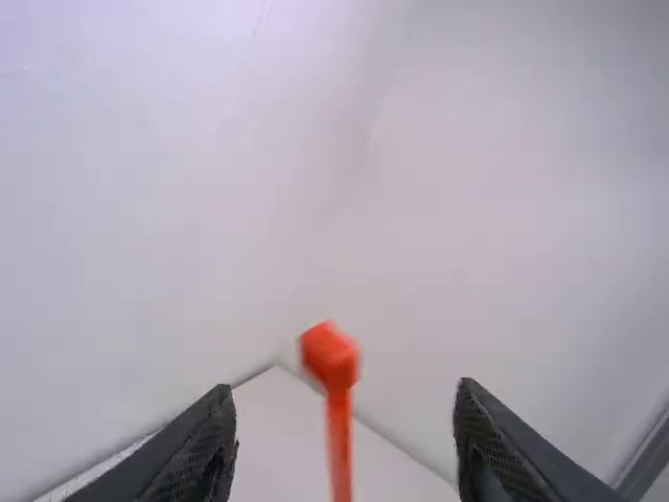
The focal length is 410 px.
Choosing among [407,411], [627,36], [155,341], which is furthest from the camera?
[407,411]

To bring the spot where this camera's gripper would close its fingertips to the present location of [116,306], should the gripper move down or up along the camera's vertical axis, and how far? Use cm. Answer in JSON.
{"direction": "down", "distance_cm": 3.7}

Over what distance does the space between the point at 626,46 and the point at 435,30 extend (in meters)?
0.370

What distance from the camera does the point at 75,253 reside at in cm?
46.7

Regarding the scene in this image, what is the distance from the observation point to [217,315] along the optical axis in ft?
2.544

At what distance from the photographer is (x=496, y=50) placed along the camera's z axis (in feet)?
2.776

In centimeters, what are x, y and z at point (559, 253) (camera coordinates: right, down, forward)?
(43.9, -0.3, 82.3)

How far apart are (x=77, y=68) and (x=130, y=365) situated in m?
0.428

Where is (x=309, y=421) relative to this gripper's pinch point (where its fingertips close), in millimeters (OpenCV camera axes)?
(-78, 353, 849)

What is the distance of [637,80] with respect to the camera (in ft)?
2.463

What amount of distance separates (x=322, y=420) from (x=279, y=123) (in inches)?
26.71

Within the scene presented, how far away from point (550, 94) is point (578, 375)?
571 mm

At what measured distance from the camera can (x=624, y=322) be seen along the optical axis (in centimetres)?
78.5

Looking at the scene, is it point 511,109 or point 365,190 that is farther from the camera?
point 365,190

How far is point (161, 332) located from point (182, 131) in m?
0.325

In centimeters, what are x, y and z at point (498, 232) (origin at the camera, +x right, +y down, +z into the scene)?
(32.9, -4.8, 86.7)

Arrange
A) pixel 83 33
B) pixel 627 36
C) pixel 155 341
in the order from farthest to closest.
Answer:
pixel 627 36, pixel 155 341, pixel 83 33

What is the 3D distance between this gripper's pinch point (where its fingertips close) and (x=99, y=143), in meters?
0.460

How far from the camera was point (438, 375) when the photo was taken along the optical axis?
36.98 inches

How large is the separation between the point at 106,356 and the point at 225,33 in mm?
468

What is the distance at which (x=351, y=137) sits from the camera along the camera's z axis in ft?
3.025

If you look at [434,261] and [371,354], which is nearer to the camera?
[434,261]

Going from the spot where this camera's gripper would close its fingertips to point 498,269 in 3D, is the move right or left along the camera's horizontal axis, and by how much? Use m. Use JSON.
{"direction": "right", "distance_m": 0.331}

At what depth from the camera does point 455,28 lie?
34.53 inches

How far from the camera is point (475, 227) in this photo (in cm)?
88.6

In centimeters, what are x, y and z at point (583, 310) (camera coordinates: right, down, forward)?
(48.2, 11.0, 81.2)

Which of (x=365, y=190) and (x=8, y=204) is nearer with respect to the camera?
(x=8, y=204)
